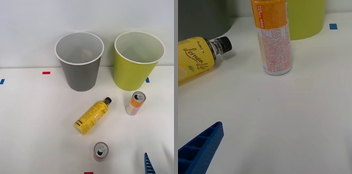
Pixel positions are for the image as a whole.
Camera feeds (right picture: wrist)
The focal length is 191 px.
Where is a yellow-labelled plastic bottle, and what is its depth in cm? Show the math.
Position in the image: (200, 56)
Edges: (194, 37), (206, 69)
Size in pixels = sqrt((206 - 194)^2 + (69 - 37)^2) = 34 px
True size ≈ 6.1 cm
Distance from the camera = focal length * true size / size in pixels = 191 * 6.1 / 34 = 34.3 cm
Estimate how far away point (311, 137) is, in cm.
22.7
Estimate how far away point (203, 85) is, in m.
0.32
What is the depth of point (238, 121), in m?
0.26
